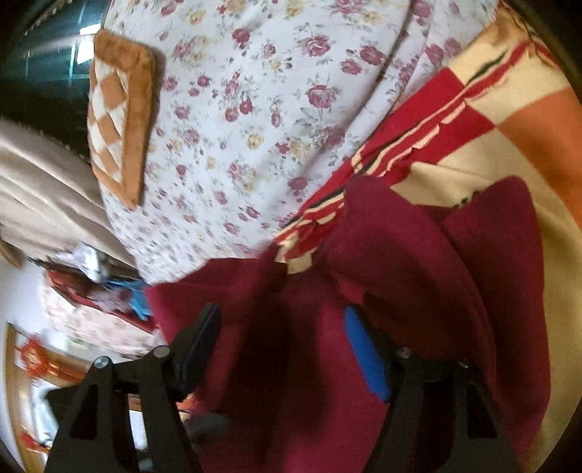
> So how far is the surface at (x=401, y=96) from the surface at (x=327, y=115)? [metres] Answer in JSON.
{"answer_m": 0.079}
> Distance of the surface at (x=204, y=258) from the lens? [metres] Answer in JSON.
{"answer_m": 0.492}
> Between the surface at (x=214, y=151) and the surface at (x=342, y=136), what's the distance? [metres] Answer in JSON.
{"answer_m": 0.192}
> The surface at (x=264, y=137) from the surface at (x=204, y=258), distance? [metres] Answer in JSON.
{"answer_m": 0.333}
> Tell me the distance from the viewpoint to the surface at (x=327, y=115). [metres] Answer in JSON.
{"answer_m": 0.190}
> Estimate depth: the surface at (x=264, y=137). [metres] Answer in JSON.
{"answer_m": 0.241}
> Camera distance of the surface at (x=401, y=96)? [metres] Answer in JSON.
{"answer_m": 0.154}
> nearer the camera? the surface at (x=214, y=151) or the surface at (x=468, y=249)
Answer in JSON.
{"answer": "surface at (x=468, y=249)"}
